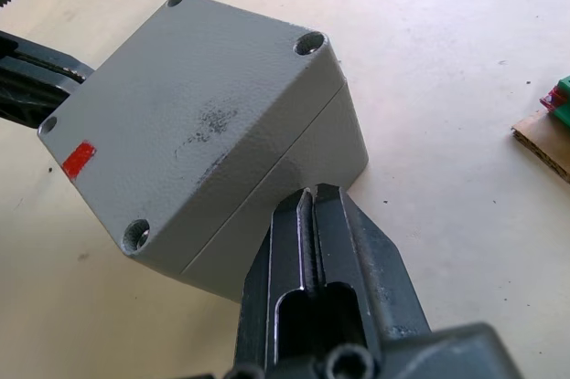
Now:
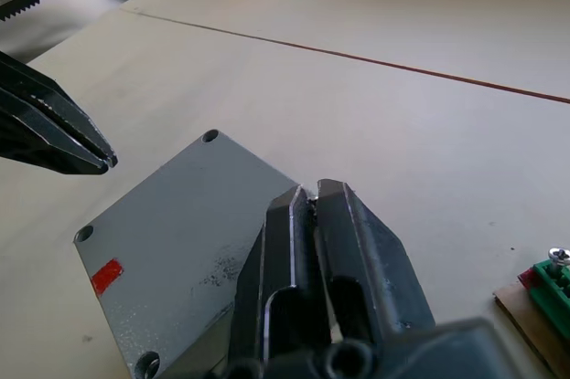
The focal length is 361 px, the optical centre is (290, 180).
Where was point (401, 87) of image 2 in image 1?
out of view
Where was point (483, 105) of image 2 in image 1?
out of view
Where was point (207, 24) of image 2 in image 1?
out of view
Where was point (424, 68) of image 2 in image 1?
out of view
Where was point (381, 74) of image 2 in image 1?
out of view
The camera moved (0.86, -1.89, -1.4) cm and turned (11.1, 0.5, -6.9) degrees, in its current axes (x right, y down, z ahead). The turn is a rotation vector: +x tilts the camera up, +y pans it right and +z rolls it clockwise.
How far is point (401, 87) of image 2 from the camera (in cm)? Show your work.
Match in image 1: out of view, so can't triangulate
Depth ~ 22.0 cm
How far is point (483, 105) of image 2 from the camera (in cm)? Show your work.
Match in image 1: out of view, so can't triangulate
Depth ~ 19.5 cm
